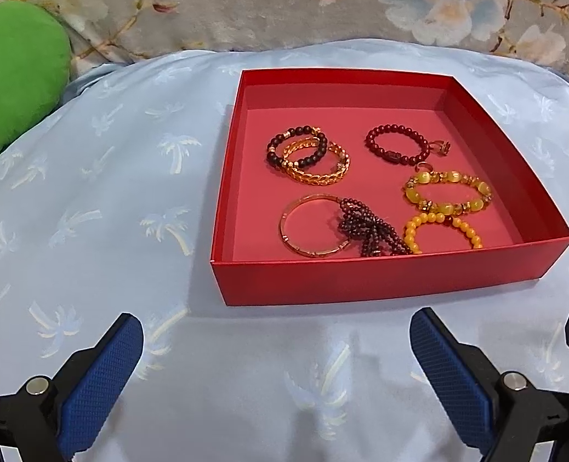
Give the range difference of the spot at pixel (507, 209) relative to the spot at pixel (305, 343). Answer in a sentence. -> Depth difference is 6.1 centimetres.
Along the optical axis, what's the offset from the spot at pixel (485, 338) to the spot at pixel (152, 191)? Answer in a sentence. -> That's about 8.6 centimetres.
Order the spot at pixel (171, 418) and the spot at pixel (73, 372) by distance to the camera: which is closest? Tell me briefly. -> The spot at pixel (73, 372).
How far is the spot at pixel (152, 191) to the spot at pixel (507, 209)? Tell me briefly. -> Roughly 30.8 centimetres in a straight line.
I'm wondering how far the spot at pixel (171, 418) is from the spot at pixel (79, 152). Answer in a sentence. -> My estimate is 29.1 centimetres.
Estimate the real-world distance between the spot at pixel (73, 372) and the spot at pixel (305, 343). Answer in a sentence. -> It's about 14.1 centimetres.
Please tell me the depth of the spot at pixel (79, 152) as seen from the camera. Answer in a sentence. -> It's about 31.1 centimetres away.
